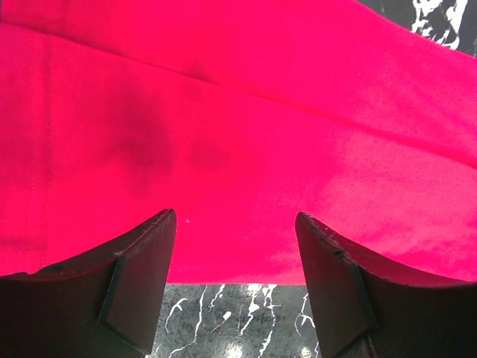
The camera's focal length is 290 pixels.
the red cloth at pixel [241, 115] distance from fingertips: 63 millimetres
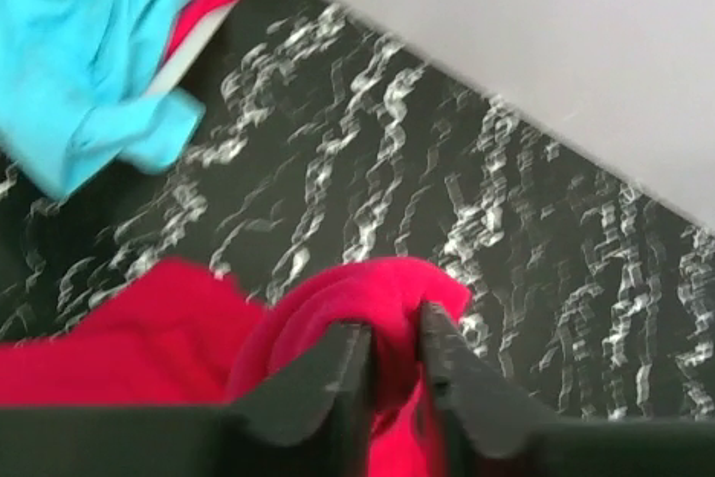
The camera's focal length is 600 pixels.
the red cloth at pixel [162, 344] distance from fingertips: 343 millimetres
